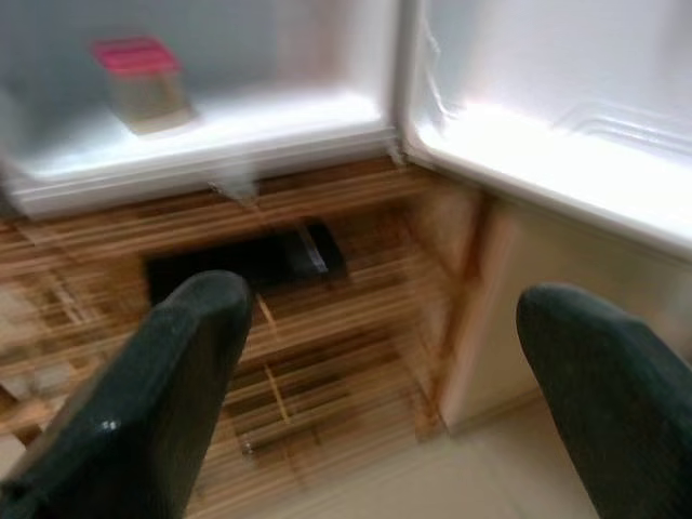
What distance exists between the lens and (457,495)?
85.0cm

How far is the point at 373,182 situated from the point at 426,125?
0.112 meters

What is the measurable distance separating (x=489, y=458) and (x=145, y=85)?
89.2 cm

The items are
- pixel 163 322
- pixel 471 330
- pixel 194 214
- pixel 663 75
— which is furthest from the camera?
pixel 471 330

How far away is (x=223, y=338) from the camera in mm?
83

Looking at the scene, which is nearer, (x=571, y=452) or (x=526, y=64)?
(x=571, y=452)

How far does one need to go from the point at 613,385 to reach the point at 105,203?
0.443 m

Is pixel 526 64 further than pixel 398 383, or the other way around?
pixel 398 383

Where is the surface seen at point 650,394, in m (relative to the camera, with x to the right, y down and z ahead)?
(0.042, 0.019, 0.062)

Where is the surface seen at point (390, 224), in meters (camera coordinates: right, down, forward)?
(0.067, -0.063, 0.752)

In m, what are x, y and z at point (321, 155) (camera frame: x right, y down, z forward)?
(-0.033, -0.117, 0.484)

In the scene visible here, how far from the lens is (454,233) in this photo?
2.137 ft

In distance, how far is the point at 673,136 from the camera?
0.289 m

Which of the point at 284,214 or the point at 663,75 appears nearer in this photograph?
the point at 663,75

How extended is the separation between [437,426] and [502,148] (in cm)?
74.8

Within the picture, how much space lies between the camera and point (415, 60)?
343mm

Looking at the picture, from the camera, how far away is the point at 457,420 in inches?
36.22

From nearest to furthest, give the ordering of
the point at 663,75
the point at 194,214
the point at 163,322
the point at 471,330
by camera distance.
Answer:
the point at 163,322
the point at 663,75
the point at 194,214
the point at 471,330

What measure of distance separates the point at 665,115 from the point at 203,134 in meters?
0.414

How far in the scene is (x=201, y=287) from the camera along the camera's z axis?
86 mm

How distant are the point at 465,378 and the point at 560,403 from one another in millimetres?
788

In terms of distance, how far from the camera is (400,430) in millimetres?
942

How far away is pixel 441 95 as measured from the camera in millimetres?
380
